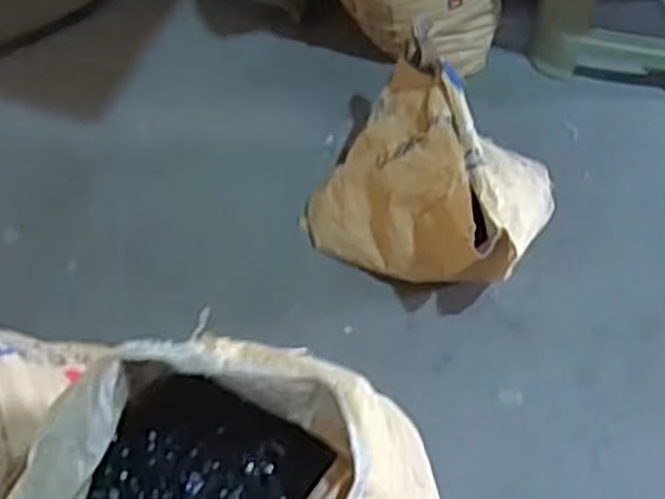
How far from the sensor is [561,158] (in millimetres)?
1596

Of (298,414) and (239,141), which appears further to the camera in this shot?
(239,141)

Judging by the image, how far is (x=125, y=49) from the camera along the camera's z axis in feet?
5.855

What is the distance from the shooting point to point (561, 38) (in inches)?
62.67

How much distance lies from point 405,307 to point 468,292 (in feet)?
0.359

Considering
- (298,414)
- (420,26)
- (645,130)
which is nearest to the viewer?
(298,414)

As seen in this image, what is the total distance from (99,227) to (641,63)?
41.68 inches

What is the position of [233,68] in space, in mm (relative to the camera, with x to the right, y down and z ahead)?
(-198, -370, 1770)

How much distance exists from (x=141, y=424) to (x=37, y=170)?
900mm

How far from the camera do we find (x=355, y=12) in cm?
158.9

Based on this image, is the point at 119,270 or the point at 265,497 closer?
the point at 265,497

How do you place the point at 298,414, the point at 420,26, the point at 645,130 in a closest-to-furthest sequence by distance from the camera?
the point at 298,414 → the point at 420,26 → the point at 645,130

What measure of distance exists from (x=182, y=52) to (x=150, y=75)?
0.263 ft

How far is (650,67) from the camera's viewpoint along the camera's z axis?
1569 millimetres

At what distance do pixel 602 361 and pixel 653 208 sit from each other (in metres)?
0.319

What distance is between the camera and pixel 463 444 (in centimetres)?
135.8

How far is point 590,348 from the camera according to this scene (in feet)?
4.535

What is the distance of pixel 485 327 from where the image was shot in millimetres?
1422

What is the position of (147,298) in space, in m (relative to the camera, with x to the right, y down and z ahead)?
(-0.318, 0.085, 1.549)

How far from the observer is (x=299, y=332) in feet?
4.578

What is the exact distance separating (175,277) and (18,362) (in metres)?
0.503

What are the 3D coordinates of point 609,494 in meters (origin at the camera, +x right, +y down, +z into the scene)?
(0.434, 0.384, 1.308)

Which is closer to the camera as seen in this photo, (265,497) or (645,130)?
(265,497)
